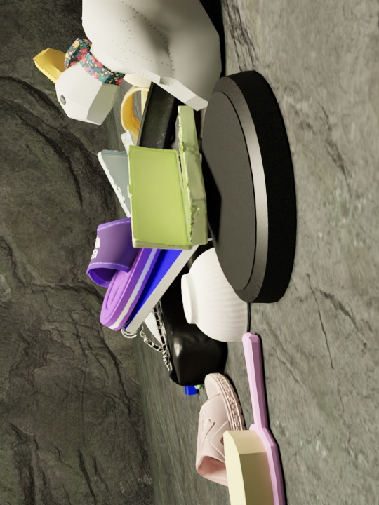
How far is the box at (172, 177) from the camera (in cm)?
73.0
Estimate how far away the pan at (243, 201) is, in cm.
69.3
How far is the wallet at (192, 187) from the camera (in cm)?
83.6
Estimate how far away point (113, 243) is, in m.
0.860
